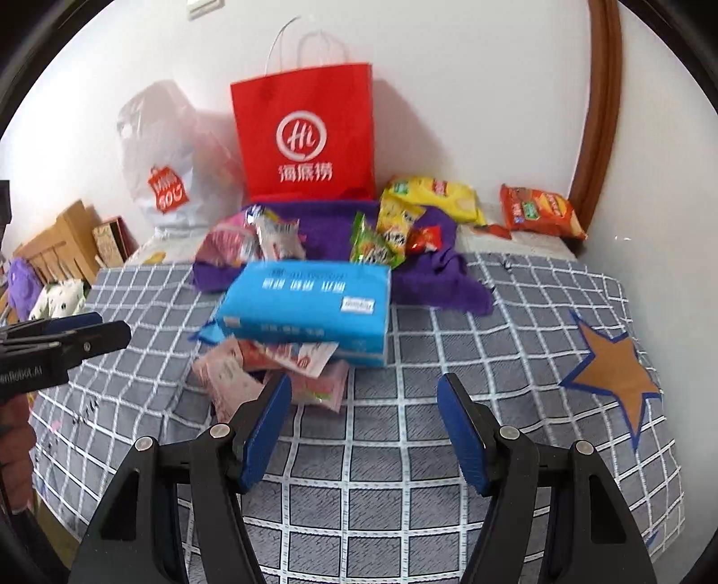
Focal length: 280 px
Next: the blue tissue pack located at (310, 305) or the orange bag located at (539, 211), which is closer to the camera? I'd say the blue tissue pack.
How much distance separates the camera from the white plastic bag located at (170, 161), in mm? Looks like 347 mm.
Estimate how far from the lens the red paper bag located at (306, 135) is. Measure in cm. 37 cm from the camera.
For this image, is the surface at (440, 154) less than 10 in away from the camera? no
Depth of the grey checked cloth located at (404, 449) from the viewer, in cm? Somewhere near 19 cm.
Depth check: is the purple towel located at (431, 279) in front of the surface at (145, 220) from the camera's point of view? yes
